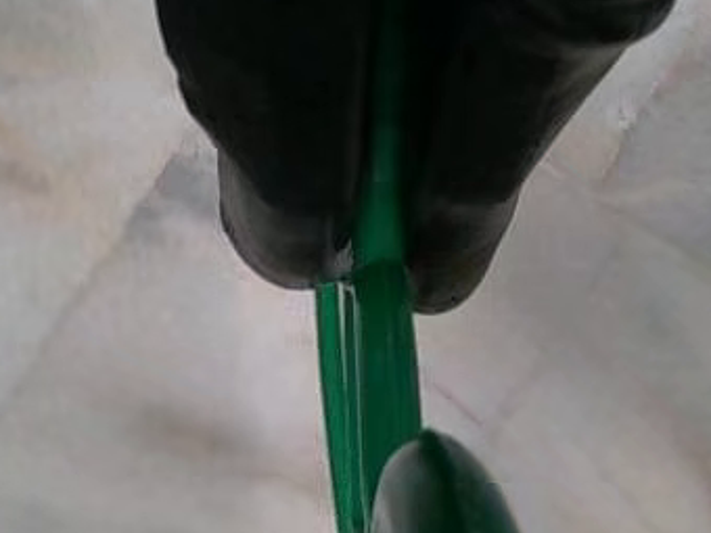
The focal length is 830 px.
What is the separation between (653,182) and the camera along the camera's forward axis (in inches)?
24.22

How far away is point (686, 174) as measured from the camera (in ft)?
2.01

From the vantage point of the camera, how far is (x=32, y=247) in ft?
2.13

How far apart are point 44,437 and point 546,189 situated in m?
0.44

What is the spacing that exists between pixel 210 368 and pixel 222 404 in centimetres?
2.9

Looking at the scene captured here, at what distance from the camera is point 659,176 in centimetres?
61.5

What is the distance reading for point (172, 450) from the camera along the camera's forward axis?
2.119 feet

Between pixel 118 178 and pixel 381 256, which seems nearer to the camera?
pixel 381 256

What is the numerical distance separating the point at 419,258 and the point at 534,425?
568 mm

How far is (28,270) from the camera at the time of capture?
2.132ft

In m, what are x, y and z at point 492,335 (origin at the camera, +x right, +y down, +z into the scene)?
(0.103, 0.053, 0.624)

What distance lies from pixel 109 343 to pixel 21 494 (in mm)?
147

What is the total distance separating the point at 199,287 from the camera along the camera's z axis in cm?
64.0

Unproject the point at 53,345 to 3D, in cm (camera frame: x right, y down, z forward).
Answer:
(-23.8, 6.4, 64.9)

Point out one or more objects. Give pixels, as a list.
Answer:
- green hanger [406,504]

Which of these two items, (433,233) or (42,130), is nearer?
(433,233)

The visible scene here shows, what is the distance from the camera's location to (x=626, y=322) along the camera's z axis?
61.9 cm
